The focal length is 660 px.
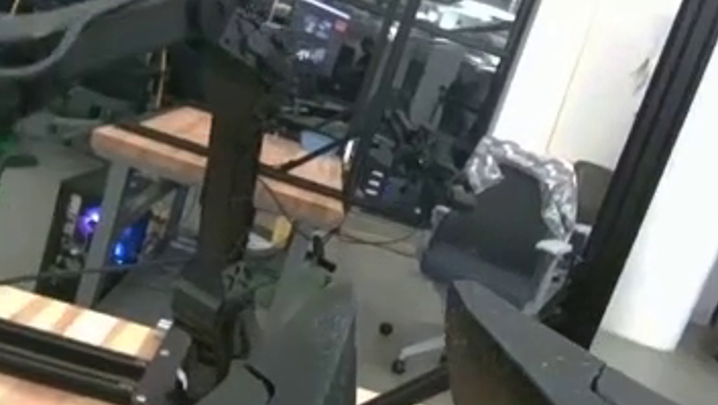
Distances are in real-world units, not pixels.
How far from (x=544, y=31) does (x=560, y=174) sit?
136.8 centimetres

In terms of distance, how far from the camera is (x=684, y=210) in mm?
3951

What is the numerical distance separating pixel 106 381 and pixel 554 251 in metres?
2.65

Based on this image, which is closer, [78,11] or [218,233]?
[78,11]

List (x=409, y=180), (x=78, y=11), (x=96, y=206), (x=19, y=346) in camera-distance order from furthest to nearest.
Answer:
(x=96, y=206) → (x=409, y=180) → (x=19, y=346) → (x=78, y=11)

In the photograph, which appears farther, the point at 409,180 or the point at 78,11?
the point at 409,180

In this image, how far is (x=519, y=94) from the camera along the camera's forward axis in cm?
427.0

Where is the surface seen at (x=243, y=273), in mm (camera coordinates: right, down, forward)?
(-119, 73, 677)

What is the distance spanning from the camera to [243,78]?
1.871ft

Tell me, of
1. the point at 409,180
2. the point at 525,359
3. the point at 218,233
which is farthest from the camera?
the point at 409,180

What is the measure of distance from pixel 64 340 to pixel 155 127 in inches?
63.00

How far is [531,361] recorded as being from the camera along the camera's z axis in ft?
0.25

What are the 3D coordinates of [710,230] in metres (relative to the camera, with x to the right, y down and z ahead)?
(2.116, 0.171, 3.969)

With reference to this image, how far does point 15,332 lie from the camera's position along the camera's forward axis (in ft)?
2.45

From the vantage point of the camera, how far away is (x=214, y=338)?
0.67m

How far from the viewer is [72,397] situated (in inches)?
27.15

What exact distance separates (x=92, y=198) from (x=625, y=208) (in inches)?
93.29

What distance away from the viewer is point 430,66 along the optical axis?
4.58 meters

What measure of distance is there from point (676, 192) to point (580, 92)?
2.765ft

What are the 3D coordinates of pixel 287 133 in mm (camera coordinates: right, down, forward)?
(-299, -290, 2763)

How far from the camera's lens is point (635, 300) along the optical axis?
4100 millimetres

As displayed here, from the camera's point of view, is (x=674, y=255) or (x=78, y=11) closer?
(x=78, y=11)

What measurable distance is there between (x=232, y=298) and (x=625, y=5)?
4146 millimetres
